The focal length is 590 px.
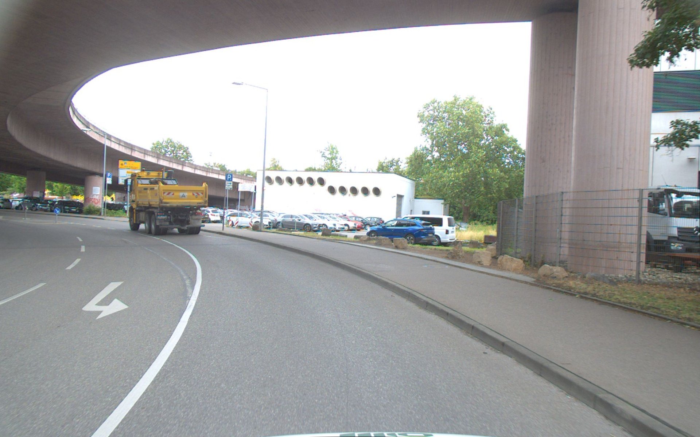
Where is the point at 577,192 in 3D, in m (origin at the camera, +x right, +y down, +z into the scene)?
(6.09, -0.60, 16.17)

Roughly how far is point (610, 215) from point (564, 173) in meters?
5.53

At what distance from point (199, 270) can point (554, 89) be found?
13.7 metres

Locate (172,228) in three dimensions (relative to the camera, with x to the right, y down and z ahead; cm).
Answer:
(-942, 66, 3035)

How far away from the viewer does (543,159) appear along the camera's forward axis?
2099 cm

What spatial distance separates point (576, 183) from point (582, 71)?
2.95 meters

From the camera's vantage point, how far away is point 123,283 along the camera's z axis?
1228 cm

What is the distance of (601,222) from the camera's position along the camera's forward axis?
15.5 meters

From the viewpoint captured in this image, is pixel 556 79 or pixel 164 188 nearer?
pixel 556 79

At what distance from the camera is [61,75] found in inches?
1177

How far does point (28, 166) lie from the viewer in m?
67.3

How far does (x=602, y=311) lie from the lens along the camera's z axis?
8.72 meters

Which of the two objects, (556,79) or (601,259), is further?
(556,79)

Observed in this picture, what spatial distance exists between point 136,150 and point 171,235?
139 feet

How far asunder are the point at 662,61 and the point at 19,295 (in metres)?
11.6

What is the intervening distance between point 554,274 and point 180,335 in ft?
31.1

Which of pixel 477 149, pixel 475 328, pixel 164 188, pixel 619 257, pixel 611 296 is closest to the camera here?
pixel 475 328

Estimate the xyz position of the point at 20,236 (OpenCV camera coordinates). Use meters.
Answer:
(-16.82, 1.02, 29.56)

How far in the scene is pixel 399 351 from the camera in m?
6.59

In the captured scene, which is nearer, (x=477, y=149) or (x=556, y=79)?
(x=556, y=79)

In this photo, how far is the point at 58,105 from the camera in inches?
1787

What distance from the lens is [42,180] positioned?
70.3 metres

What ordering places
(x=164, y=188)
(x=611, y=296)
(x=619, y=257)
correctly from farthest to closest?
(x=164, y=188)
(x=619, y=257)
(x=611, y=296)
